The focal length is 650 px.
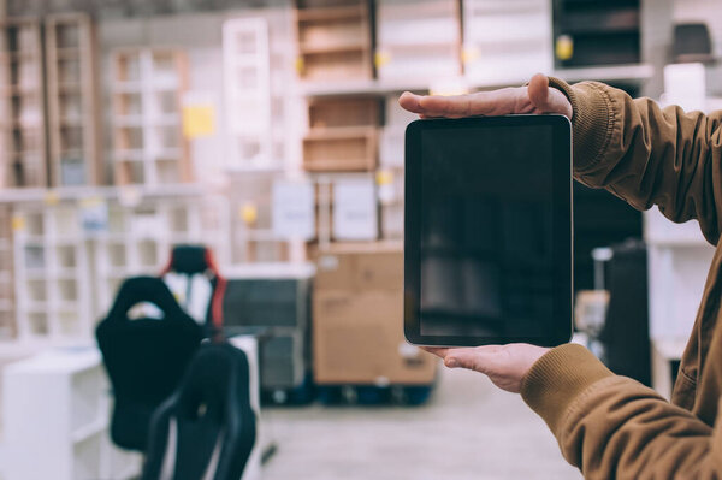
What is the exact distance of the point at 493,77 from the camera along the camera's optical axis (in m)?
5.73

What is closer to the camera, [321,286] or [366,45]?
[321,286]

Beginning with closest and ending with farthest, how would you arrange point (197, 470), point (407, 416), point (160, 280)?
point (197, 470), point (160, 280), point (407, 416)

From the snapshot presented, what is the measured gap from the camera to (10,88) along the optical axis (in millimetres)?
7133

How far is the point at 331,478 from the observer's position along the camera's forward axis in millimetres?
3404

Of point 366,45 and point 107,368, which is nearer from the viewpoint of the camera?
point 107,368

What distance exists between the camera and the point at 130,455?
350 centimetres

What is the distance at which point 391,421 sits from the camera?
4.43m

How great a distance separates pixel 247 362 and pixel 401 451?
81.9 inches

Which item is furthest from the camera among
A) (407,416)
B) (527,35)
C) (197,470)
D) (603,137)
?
(527,35)

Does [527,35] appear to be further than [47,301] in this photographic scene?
No

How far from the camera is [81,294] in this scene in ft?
22.1

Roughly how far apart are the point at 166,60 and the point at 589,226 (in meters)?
4.62

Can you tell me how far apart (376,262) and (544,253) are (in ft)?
13.2

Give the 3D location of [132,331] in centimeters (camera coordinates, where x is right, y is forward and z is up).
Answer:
(-93, 265, -37)

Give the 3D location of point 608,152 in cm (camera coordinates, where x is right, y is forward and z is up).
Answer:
(32, 83, 11)

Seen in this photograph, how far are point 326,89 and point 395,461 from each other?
3525 mm

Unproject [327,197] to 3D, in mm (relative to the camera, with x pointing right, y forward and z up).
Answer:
(-307, 6012, 391)

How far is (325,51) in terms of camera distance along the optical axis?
6.20m

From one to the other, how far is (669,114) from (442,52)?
5.36 meters

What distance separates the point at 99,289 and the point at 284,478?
411cm

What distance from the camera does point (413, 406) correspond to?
4.79 meters

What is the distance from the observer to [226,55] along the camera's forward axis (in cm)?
640
